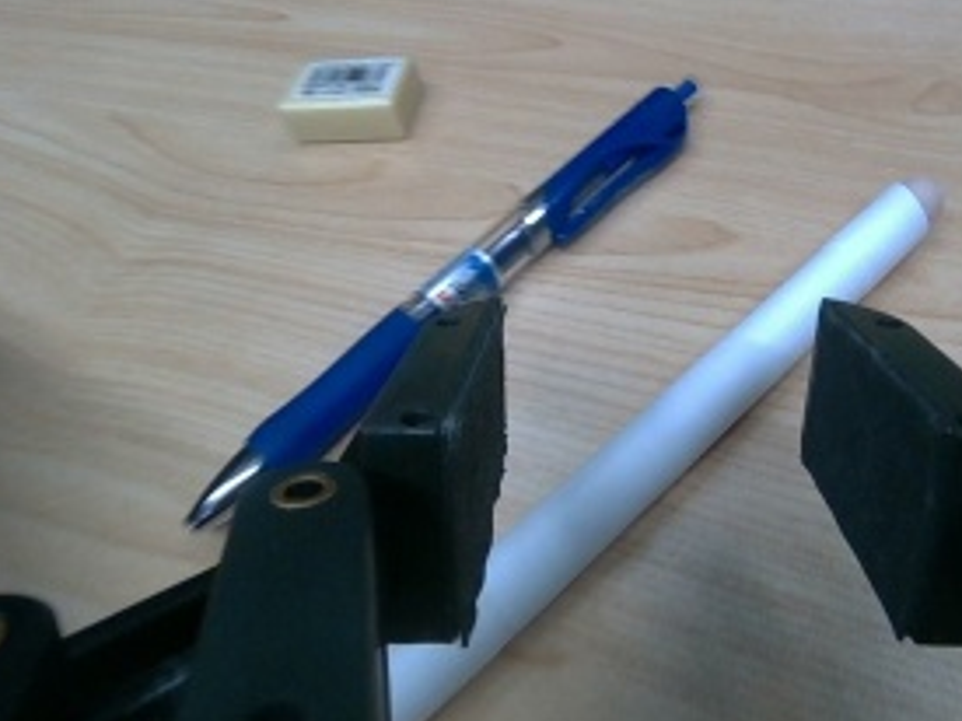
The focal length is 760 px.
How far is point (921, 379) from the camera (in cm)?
7.8
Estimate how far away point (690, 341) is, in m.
0.152
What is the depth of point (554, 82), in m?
0.211
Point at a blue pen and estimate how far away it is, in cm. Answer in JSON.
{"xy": [638, 145], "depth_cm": 17.7}
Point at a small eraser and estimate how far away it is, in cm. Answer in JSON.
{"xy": [351, 103], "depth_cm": 19.6}
